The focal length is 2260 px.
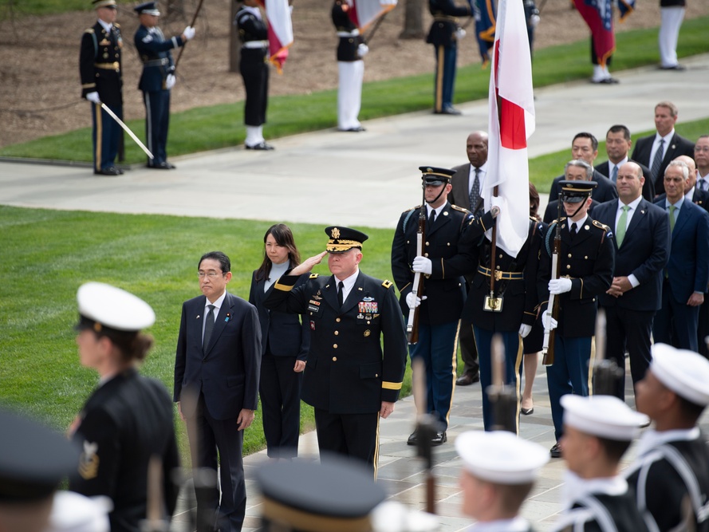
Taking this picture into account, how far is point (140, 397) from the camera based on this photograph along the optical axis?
8.94 metres

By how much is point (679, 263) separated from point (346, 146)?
22.1m

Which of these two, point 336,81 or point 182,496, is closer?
point 182,496

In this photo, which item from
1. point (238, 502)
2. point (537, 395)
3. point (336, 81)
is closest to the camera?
point (238, 502)

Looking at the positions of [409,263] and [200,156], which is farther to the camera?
[200,156]

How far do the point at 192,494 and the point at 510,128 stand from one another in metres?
6.64

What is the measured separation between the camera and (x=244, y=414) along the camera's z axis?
48.9ft

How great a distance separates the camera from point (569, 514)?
8074mm

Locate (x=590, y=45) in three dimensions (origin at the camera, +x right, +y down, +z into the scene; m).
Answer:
(6.16, -5.77, 58.84)

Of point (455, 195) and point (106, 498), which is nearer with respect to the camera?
point (106, 498)

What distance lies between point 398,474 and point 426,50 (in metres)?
48.8

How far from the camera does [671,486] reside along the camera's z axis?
339 inches

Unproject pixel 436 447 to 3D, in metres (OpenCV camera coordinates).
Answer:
(0.65, 1.44, 17.90)

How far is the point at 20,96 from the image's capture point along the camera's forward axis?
48944 millimetres

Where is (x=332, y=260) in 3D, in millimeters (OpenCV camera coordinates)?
(-148, -37, 14962)

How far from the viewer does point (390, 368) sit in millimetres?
15015

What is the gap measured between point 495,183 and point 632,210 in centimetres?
122

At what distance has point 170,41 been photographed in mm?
37047

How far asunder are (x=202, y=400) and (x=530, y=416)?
5048mm

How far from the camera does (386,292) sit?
1498 centimetres

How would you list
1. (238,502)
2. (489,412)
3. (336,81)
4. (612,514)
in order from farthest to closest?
(336,81)
(489,412)
(238,502)
(612,514)

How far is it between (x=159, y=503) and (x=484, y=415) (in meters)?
10.6

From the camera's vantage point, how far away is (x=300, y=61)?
60.3 metres
